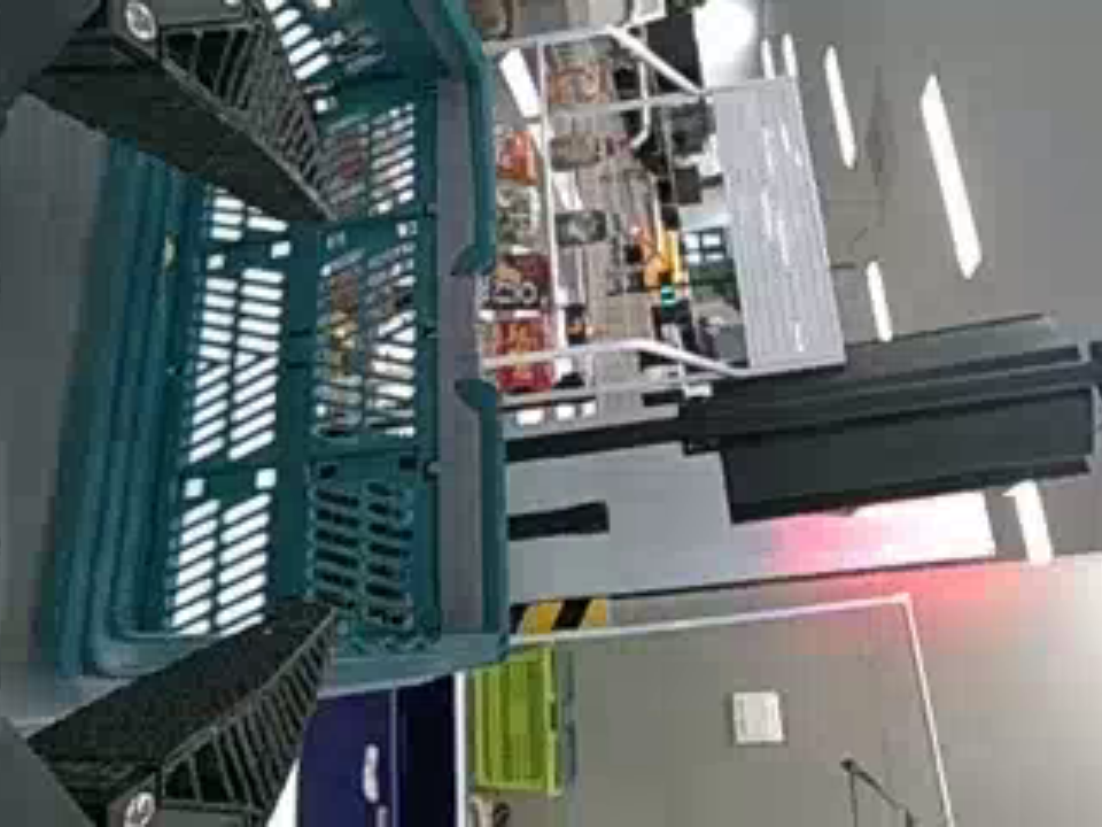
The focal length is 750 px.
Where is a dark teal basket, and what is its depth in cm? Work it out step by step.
Pixel: (284, 449)
Opposite edges: (84, 346), (476, 346)
Span in pixels = 476 - 84 = 392 px
Physical span ≈ 24.7 cm
Depth = focal length · physical span / span in pixels = 750 · 24.7 / 392 = 47.3 cm
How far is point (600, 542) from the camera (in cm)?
222.8
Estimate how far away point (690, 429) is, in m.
1.452
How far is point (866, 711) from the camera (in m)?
1.964
